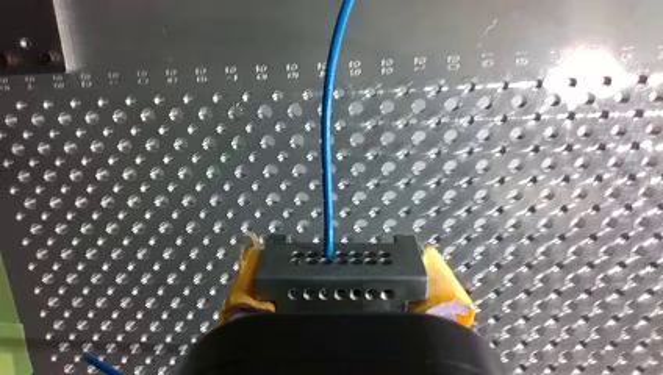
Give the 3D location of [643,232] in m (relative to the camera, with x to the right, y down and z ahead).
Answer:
(0.199, 0.020, 0.304)

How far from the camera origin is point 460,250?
1.049 feet

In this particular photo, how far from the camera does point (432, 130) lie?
0.30 m

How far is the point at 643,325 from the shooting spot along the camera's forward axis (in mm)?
322

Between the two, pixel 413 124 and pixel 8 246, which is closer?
pixel 413 124

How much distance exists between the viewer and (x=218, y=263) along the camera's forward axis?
341 millimetres

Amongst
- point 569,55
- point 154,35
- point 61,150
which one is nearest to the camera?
point 569,55

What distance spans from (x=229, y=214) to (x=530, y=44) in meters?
0.22

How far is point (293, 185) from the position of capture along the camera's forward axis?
1.046 ft

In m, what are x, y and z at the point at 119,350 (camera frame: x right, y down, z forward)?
(-0.168, 0.118, 0.371)

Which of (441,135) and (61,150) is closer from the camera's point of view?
(441,135)

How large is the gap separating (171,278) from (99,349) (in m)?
0.09

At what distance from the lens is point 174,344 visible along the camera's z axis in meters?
0.36

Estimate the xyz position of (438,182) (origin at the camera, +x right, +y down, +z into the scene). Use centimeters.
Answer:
(6.9, -1.2, 30.8)

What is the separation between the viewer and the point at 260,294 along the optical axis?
11.2 cm

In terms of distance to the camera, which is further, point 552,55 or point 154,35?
point 154,35

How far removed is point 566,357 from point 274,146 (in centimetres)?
25.4

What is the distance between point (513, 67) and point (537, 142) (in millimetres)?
49

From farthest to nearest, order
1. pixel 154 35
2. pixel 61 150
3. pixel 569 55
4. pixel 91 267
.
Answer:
pixel 91 267 → pixel 61 150 → pixel 154 35 → pixel 569 55

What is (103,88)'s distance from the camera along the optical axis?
0.31m

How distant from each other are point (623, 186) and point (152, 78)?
1.013 ft

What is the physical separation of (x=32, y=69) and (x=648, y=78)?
0.39m

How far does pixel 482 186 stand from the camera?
0.31m
